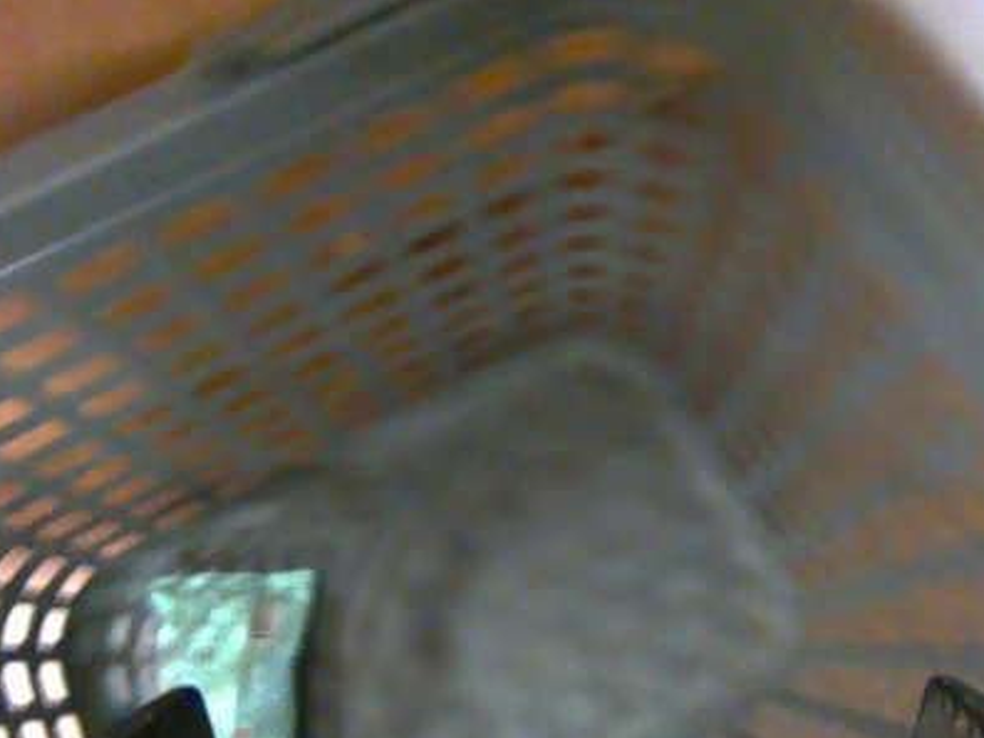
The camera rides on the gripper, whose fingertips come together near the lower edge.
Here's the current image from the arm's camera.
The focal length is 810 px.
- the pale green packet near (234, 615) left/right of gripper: left
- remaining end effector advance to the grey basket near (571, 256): 312 mm
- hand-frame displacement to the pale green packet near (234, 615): left 180 mm / down 199 mm / forward 272 mm
